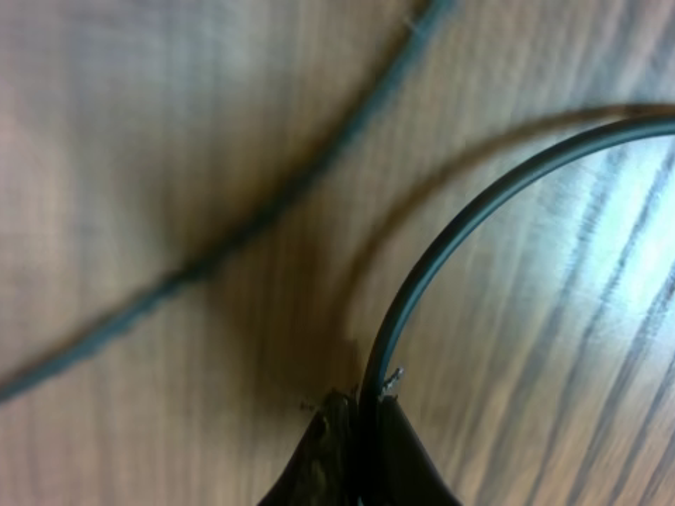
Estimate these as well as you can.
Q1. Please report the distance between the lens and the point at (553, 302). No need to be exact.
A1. Somewhere near 9 cm.

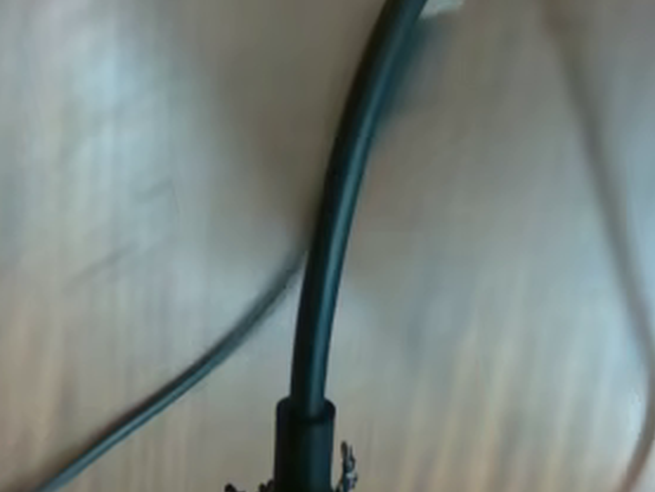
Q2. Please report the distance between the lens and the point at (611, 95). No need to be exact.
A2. Somewhere near 19 cm.

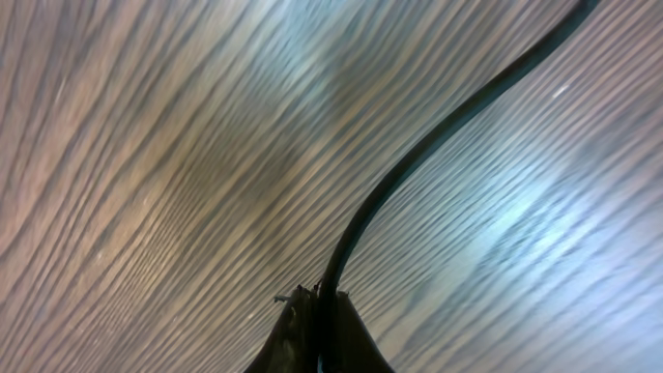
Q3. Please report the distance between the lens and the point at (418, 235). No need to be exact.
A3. Somewhere near 14 cm.

